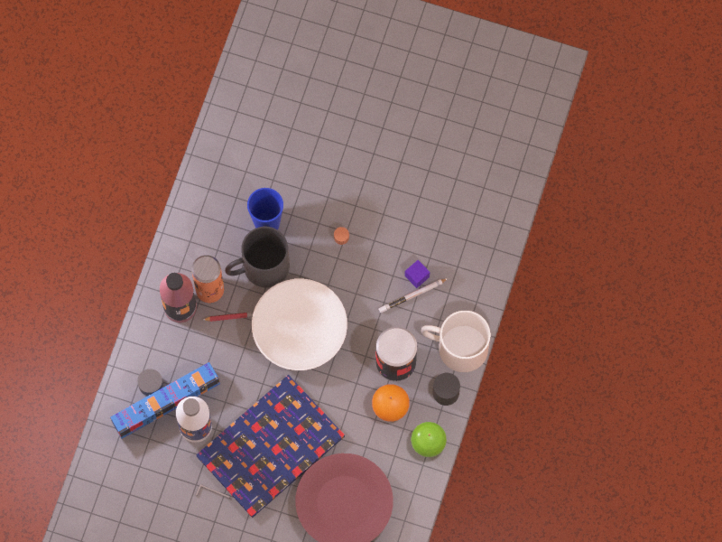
The spot at [518, 79] sits 18 feet from the camera.
The box at [164, 400] appears at a camera distance of 17 feet.
In this image, the depth of the bottle at [193, 419] is roughly 17 feet.
Looking through the camera, the cylinder at [150, 381] is about 17 feet away.
